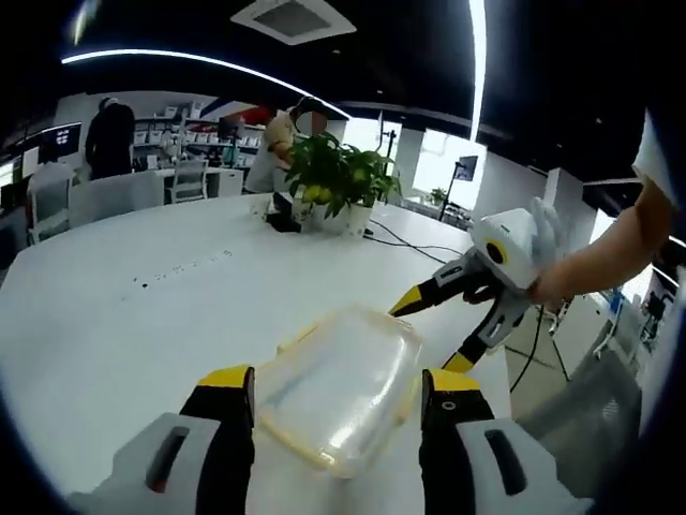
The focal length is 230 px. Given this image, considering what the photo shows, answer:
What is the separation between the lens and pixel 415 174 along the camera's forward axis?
5306 millimetres

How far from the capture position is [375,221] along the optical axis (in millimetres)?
1060

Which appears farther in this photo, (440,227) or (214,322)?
(440,227)

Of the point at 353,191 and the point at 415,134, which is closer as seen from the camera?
the point at 353,191

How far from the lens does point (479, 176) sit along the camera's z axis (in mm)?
4591

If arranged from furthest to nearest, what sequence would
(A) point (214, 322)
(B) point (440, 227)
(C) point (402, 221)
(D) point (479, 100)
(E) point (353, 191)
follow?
(D) point (479, 100)
(B) point (440, 227)
(C) point (402, 221)
(E) point (353, 191)
(A) point (214, 322)

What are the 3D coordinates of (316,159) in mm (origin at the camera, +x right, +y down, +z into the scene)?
(-63, -314, 613)

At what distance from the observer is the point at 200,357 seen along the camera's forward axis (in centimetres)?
21.3

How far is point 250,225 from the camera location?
65.5 cm

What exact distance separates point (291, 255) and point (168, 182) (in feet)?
9.124

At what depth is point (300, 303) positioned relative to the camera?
362 mm

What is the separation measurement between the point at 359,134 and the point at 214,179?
462.7 cm

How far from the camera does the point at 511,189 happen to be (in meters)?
4.242

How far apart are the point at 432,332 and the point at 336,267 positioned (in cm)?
25.2

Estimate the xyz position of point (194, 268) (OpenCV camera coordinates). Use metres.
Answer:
(-0.277, 0.005, 0.376)

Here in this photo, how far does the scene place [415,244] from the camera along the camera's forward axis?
0.841 meters

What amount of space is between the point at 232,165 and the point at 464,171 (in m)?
3.824
